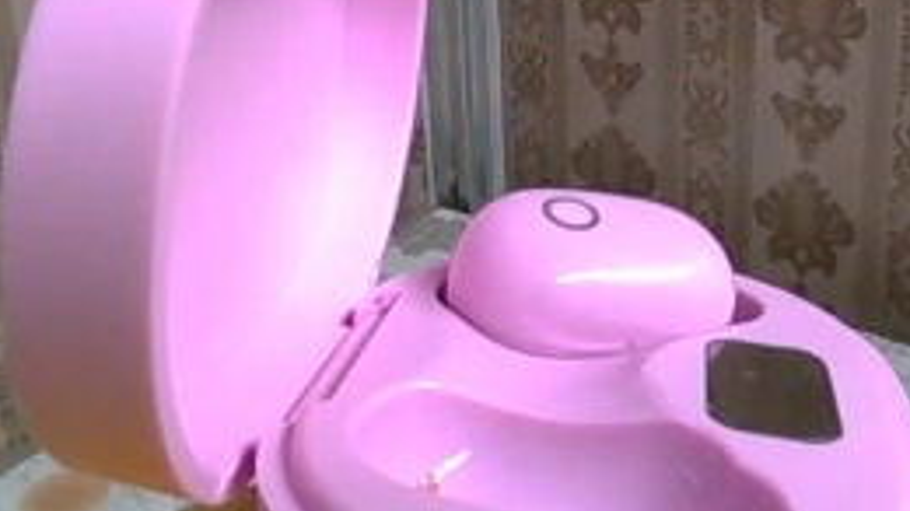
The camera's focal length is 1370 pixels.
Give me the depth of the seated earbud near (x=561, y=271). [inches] The depth is 3.7 inches.
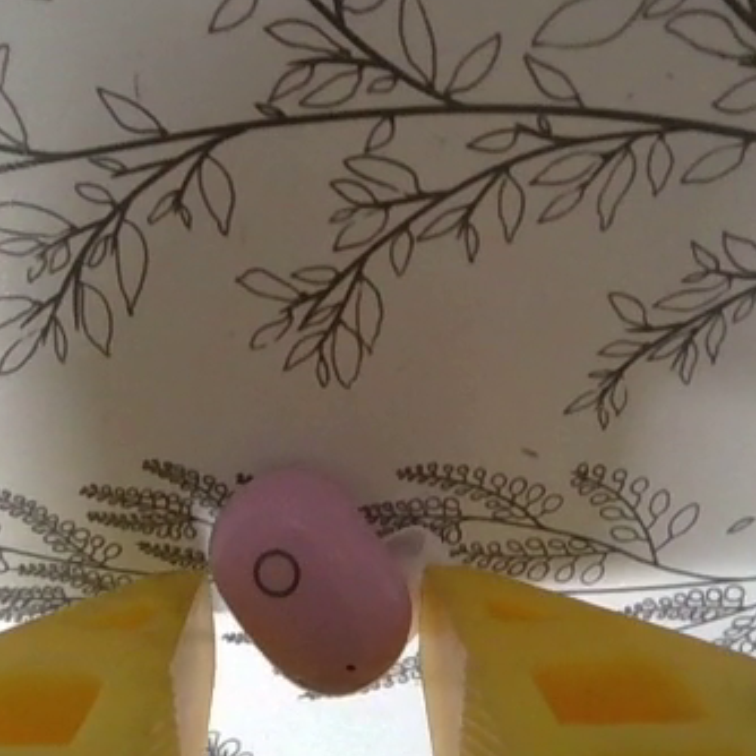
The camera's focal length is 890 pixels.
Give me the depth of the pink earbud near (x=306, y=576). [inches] The depth is 3.4 inches.
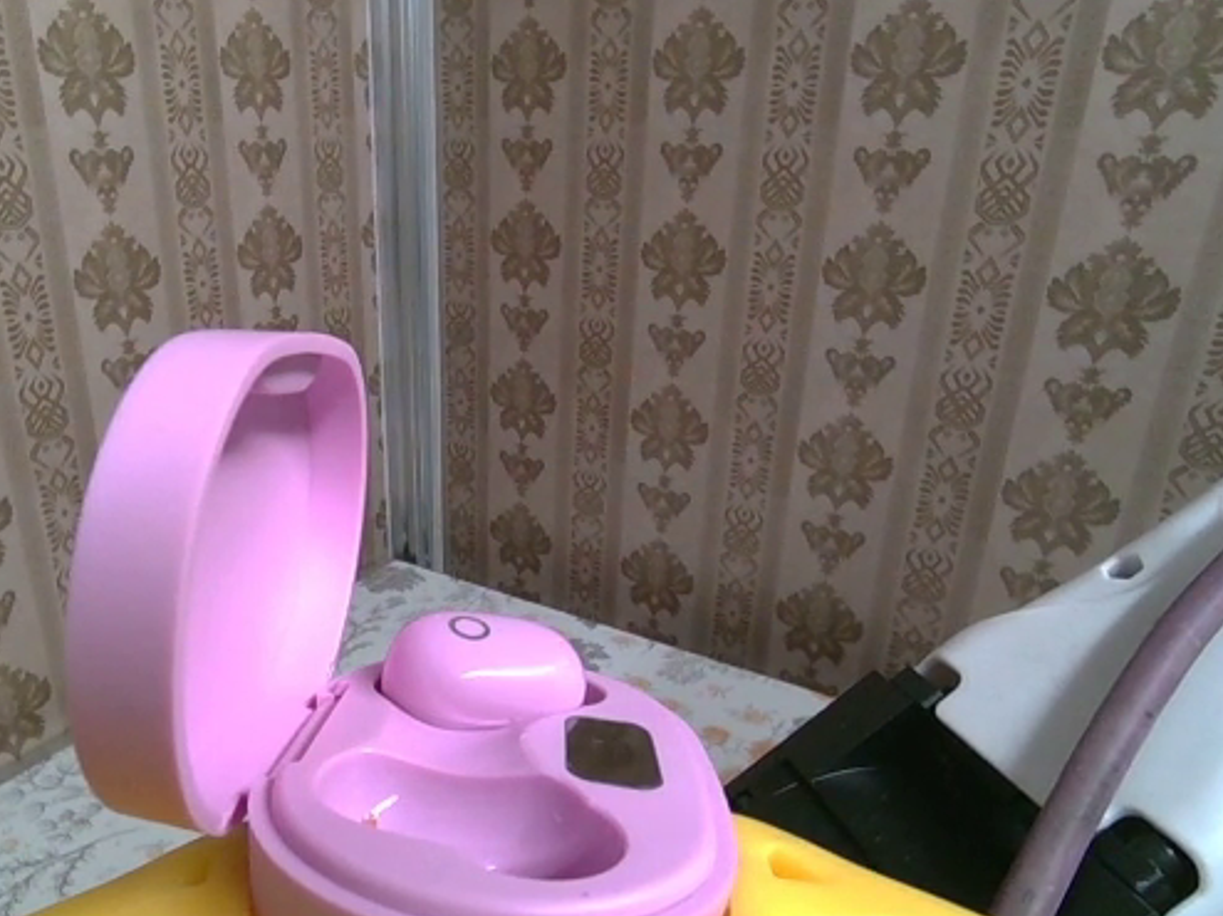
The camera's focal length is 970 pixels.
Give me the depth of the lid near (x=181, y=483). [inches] The depth is 2.4 inches.
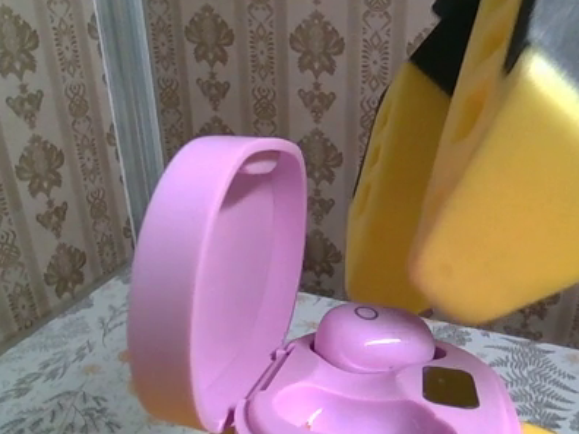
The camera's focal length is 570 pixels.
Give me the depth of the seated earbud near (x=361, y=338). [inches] The depth is 3.7 inches.
